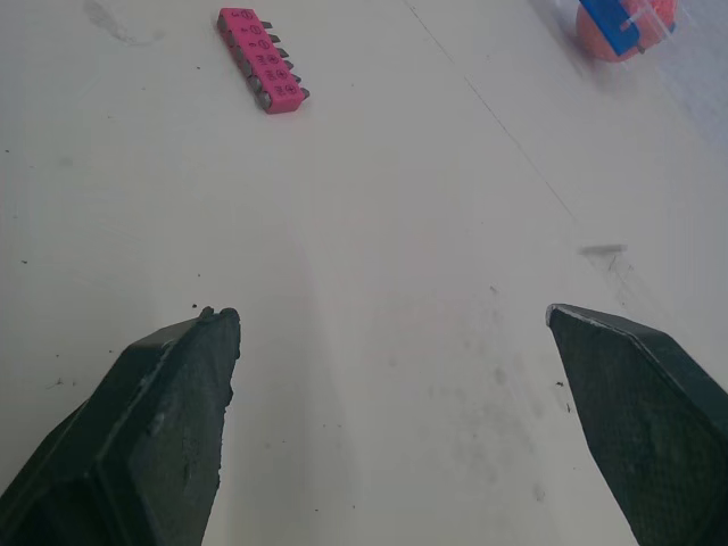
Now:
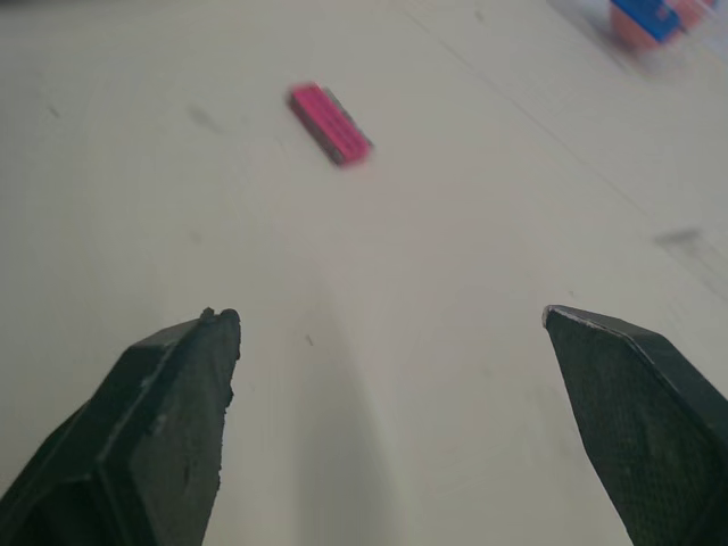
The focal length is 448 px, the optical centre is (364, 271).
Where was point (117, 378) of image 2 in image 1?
on the gripper
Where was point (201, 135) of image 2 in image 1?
[97, 39]
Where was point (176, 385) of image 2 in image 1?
on the gripper
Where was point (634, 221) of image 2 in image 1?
[566, 228]
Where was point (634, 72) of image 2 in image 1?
[590, 81]
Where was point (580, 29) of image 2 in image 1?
[548, 25]
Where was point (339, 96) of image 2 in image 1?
[280, 32]
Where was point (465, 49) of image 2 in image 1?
[430, 16]
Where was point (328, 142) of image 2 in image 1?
[256, 81]
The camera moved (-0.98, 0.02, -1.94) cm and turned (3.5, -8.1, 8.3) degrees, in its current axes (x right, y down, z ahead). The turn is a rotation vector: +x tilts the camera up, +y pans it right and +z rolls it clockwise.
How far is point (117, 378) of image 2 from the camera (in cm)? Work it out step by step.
Match in image 1: it moves with the camera, so can't triangulate
Depth ~ 6.4 cm
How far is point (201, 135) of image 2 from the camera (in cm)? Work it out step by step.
Match in image 1: (97, 39)
Lens distortion: small
With the camera's turn undone = (97, 39) rotated by (-3.5, 8.1, -8.3) degrees = (157, 120)
Shift in x = 157 - 201 = -44 px
Pixels from centre = 157 - 364 = -207 px
Depth = (focal length * move right - pixels from centre * move ahead) / shift = (448 * (-0.98) - (-207) * (-1.94)) / (-44) = (-439.04 - 401.58) / (-44) = -840.62 / (-44) = 19.1 cm
